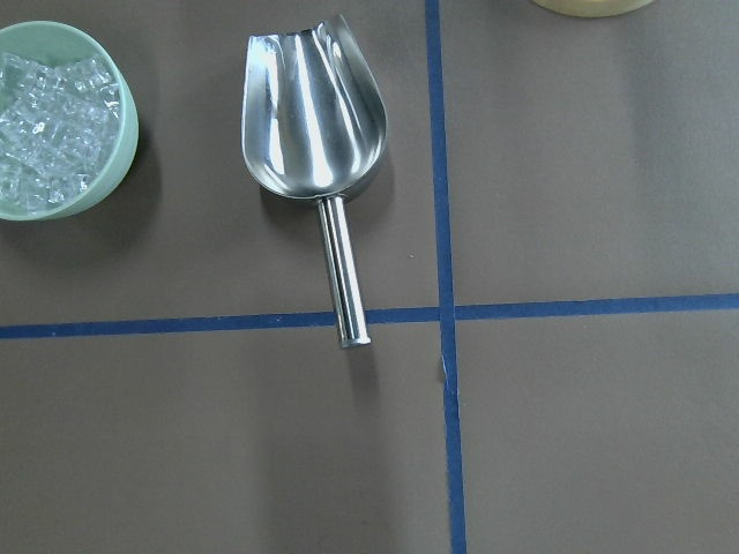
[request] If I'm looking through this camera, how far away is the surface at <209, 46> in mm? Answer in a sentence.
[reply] I'd estimate 400 mm.
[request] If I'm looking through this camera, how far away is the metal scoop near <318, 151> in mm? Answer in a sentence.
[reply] I'd estimate 356 mm.
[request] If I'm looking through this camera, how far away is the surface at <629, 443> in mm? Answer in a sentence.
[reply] I'd estimate 347 mm.
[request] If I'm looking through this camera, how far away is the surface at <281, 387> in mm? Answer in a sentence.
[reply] I'd estimate 373 mm.
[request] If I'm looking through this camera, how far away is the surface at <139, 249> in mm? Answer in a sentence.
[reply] I'd estimate 391 mm.
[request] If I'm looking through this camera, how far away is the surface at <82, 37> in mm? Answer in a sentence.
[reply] I'd estimate 349 mm.
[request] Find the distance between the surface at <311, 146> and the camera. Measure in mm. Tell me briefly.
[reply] Maybe 357 mm.
